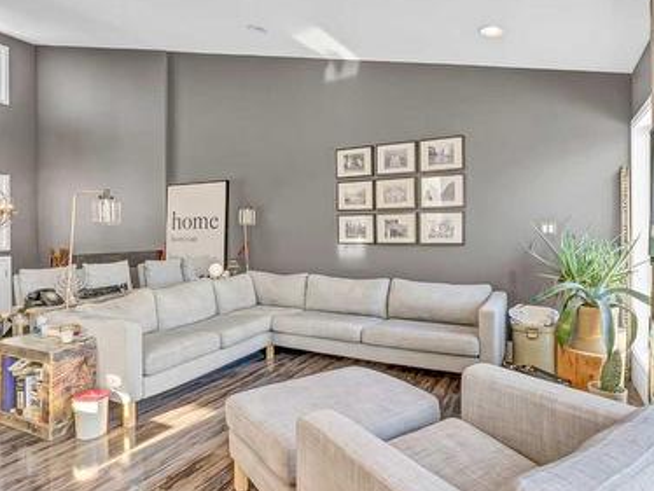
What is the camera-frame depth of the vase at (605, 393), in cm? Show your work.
Opposite edges: (587, 385), (627, 397)
Actual span parallel to the image plane ≈ 20.6 cm
Span in the image = √((627 − 587)² + (397 − 385)²) = 42 px
Focal length ≈ 480 px
Depth = focal length × actual span / span in the image = 480 × 20.6 / 42 = 235.4 cm
